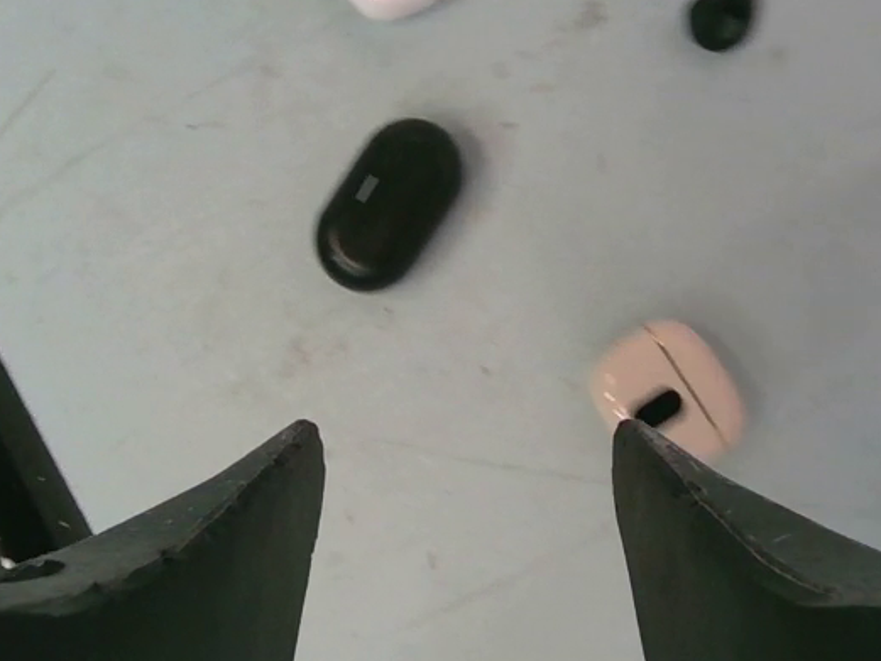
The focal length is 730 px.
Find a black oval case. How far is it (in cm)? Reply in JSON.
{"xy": [399, 190], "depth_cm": 25.6}
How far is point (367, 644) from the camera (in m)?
0.280
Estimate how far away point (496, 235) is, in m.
0.276
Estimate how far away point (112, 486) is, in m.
0.285
